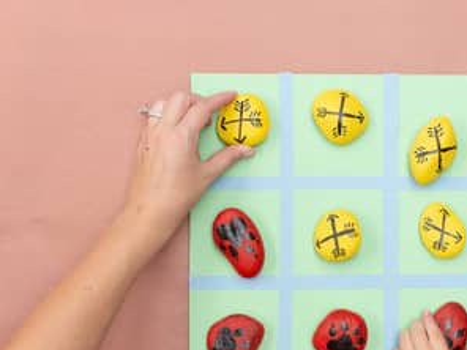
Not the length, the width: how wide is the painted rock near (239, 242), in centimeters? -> 4.2 cm.
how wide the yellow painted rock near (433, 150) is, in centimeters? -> 4.3 cm.
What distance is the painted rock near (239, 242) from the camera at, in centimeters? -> 102.6 cm.
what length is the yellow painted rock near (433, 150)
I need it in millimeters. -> 71 mm.
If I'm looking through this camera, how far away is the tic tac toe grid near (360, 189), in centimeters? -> 105.9 cm.
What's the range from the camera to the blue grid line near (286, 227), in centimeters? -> 105.3 cm.
